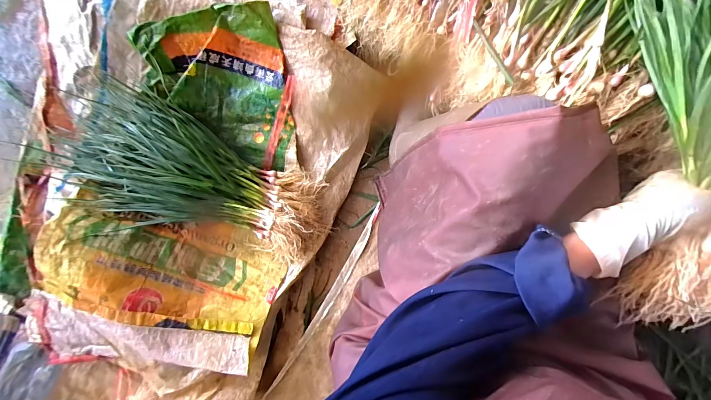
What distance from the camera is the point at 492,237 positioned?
1.001ft

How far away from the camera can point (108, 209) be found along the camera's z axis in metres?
0.677

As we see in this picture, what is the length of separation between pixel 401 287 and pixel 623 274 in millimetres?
253

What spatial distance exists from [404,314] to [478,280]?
7.9 cm

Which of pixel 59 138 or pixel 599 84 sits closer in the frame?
pixel 599 84

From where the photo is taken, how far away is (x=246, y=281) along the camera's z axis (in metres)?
0.693

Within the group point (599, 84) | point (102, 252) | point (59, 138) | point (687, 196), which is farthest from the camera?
point (59, 138)

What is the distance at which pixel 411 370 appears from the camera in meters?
0.213

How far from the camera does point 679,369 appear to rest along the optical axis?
0.658m

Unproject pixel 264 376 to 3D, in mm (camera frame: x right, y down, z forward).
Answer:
(-210, 408, 708)

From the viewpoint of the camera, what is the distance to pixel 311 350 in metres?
0.748

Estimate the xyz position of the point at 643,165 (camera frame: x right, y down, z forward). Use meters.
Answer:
(0.473, -0.056, 0.502)

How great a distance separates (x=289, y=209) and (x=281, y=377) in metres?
0.403

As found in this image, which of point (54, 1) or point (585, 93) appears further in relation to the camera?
point (54, 1)

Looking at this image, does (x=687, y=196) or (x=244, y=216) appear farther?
(x=244, y=216)

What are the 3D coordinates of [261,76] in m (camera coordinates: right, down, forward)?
(-0.203, -0.268, 0.662)

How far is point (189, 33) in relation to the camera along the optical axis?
643 millimetres

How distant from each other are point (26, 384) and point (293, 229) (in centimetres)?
69.8

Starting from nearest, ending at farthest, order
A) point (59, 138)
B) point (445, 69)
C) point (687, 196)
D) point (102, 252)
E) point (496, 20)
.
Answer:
1. point (687, 196)
2. point (496, 20)
3. point (445, 69)
4. point (102, 252)
5. point (59, 138)

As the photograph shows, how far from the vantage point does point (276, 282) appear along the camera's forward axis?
0.698m

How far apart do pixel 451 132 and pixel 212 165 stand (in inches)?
19.47

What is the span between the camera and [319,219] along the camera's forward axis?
0.721 metres

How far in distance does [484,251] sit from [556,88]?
297 millimetres
